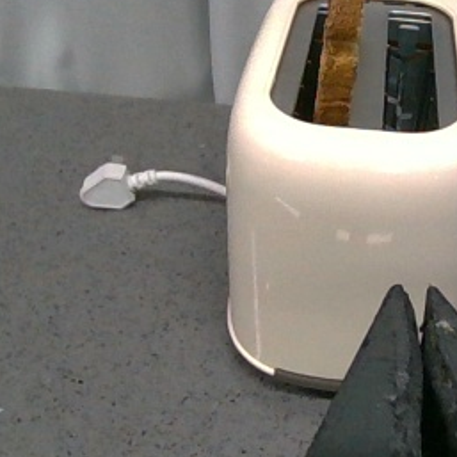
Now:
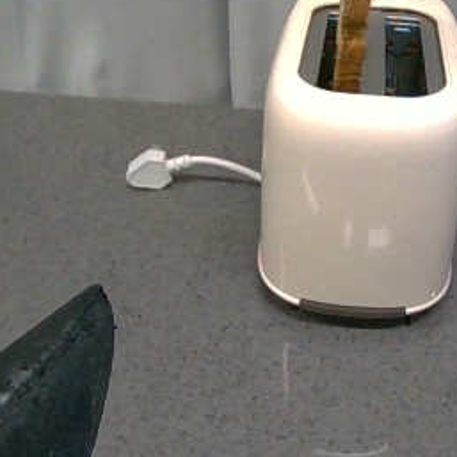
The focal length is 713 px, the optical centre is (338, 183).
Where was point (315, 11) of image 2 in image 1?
[301, 4]
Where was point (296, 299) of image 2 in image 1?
[270, 368]
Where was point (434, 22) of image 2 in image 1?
[449, 19]
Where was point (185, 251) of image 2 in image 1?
[144, 292]
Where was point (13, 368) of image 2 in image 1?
on the gripper
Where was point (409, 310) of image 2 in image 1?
hidden
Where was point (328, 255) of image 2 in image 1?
[308, 321]
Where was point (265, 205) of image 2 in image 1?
[233, 256]
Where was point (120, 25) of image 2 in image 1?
[83, 8]
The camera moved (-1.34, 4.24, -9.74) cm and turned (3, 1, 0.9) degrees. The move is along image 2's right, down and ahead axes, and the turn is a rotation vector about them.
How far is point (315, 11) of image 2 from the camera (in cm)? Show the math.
Match in image 1: (301, 4)
Lens distortion: small
Without the rotation = (301, 4) rotated by (-3, -1, -0.9) degrees = (287, 44)
Shift in y = 44 - 11 = 33 px
Pixels from centre = 44 - 183 = -139 px
Depth = (focal length * move down - pixels from centre * move ahead) / shift = (713 * 4.24 - (-139) * (-9.74)) / 33 = (3023.12 - 1353.86) / 33 = 1669.26 / 33 = 50.6 cm
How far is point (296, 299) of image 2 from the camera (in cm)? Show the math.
Match in image 1: (270, 368)
Lens distortion: small
Without the rotation = (270, 368) rotated by (-3, -1, -0.9) degrees = (260, 410)
Shift in y = 410 - 299 = 111 px
Pixels from centre = 410 - 183 = 227 px
Depth = (focal length * move down - pixels from centre * move ahead) / shift = (713 * 4.24 - 227 * (-9.74)) / 111 = (3023.12 - (-2210.98)) / 111 = 5234.1 / 111 = 47.2 cm
